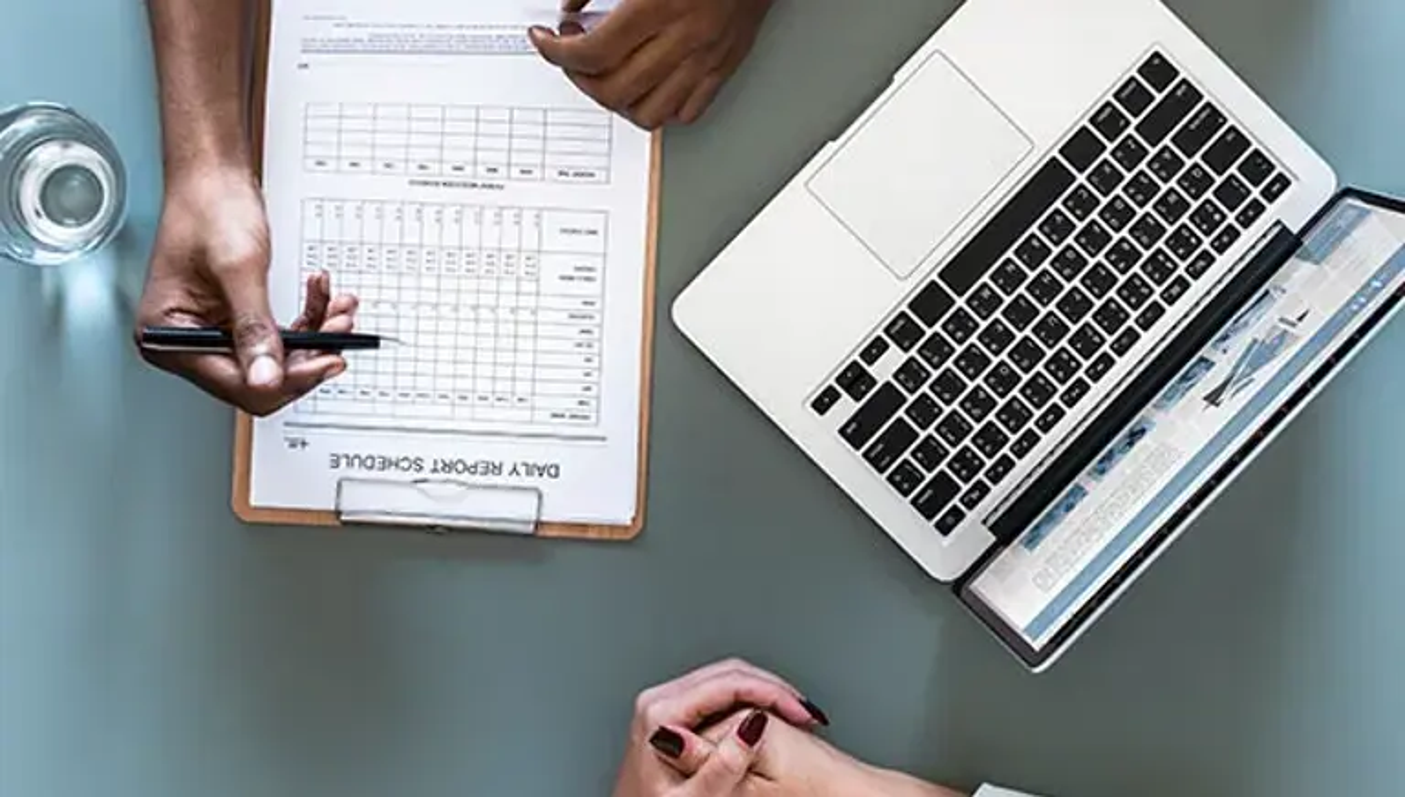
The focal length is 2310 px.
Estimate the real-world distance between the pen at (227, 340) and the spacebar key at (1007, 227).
0.42 m
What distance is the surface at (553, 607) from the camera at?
1.31 m
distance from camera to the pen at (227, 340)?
1.21 m
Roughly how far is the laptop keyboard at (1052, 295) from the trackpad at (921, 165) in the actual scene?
0.10 m
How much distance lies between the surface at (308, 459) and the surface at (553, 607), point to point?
0.16 m
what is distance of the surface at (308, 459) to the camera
1.32 m
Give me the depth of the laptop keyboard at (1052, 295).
1.27 m
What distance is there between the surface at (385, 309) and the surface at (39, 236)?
0.20 m
